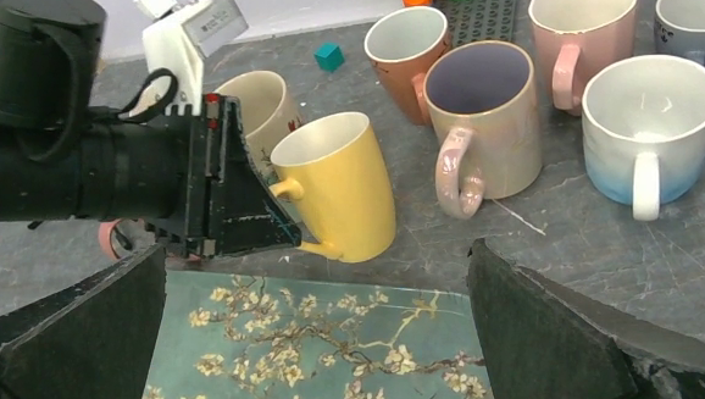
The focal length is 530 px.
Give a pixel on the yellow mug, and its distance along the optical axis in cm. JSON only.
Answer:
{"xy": [344, 184], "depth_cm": 37.4}

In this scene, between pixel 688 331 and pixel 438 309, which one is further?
pixel 438 309

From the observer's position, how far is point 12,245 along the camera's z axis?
701mm

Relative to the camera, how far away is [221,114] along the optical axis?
1.005 feet

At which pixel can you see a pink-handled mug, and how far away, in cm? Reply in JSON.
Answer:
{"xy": [483, 115], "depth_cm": 39.8}

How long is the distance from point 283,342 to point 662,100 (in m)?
0.366

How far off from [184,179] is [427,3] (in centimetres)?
45.9

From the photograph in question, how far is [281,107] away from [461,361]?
253 mm

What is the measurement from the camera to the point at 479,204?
46.5 centimetres

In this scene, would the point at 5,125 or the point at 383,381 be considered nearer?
the point at 5,125

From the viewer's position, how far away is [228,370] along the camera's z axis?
0.468 metres

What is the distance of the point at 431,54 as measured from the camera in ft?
1.603

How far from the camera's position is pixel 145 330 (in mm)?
127

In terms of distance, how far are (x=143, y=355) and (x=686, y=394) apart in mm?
111

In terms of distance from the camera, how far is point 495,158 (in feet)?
1.430

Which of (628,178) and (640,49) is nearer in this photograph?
(628,178)

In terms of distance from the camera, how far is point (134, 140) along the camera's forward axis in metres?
0.287

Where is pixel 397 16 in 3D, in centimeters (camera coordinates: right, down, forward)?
(4.4, -18.5, 53.4)

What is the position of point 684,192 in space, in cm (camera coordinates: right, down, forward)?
(25.9, -0.6, 42.5)
